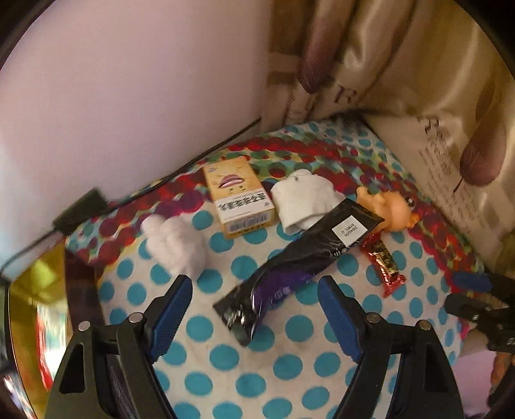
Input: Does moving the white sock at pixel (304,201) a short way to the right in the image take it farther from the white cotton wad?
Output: Yes.
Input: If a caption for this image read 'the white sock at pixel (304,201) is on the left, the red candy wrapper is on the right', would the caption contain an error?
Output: No.
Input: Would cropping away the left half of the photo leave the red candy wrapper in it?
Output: Yes.
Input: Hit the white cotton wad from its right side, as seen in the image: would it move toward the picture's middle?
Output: No.
